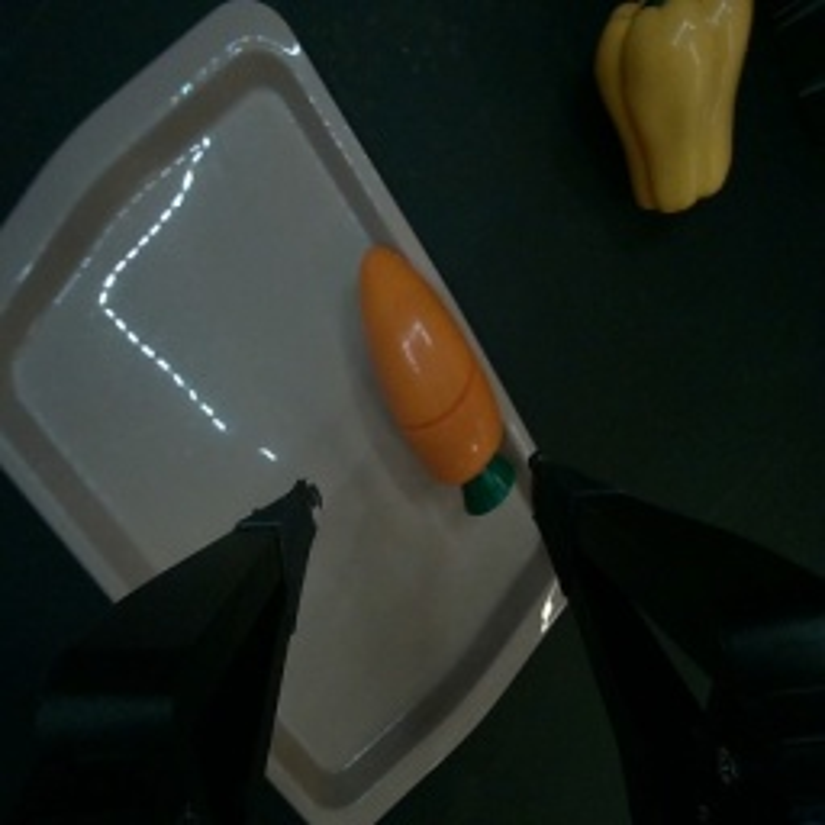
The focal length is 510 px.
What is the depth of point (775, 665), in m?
0.072
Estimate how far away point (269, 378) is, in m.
0.186
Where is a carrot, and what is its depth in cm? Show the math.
Pixel: (430, 362)
Edges: (388, 402), (471, 358)
Size in pixels = √((471 - 388)² + (402 - 358)²) = 94 px
True size ≈ 3.0 cm
Distance = focal length × true size / size in pixels = 510 × 3.0 / 94 = 16.3 cm
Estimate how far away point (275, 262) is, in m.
0.181
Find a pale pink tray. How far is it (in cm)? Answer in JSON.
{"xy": [194, 291], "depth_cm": 17.8}
